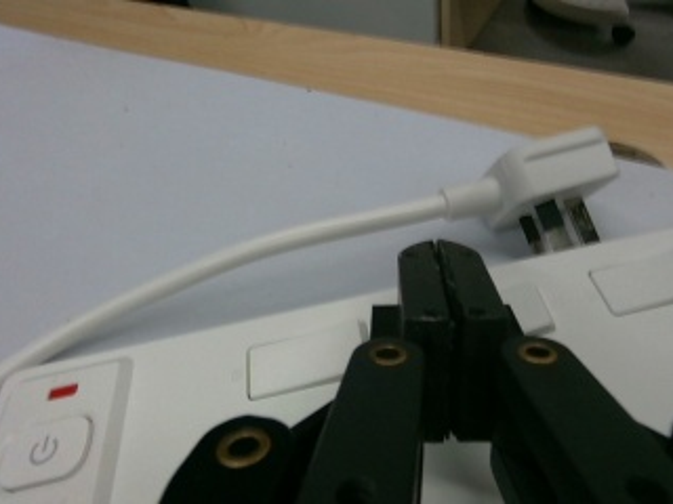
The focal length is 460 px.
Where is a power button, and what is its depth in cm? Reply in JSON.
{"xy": [45, 452], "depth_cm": 9.8}
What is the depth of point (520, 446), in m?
0.066
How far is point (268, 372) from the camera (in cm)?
10.6
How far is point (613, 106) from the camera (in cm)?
23.8
